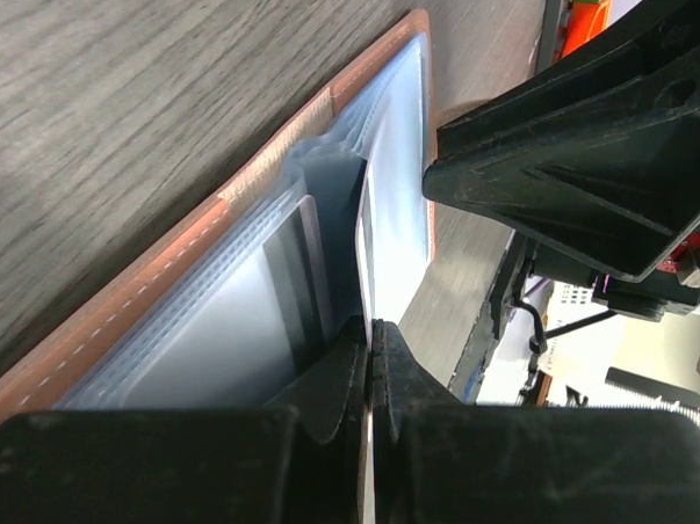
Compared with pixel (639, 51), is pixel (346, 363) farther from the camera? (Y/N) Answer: N
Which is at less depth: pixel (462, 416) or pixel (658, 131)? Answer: pixel (462, 416)
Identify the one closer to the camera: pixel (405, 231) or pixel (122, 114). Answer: pixel (122, 114)
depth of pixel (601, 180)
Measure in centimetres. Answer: 15.4
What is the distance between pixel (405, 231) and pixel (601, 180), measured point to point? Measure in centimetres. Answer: 6.5
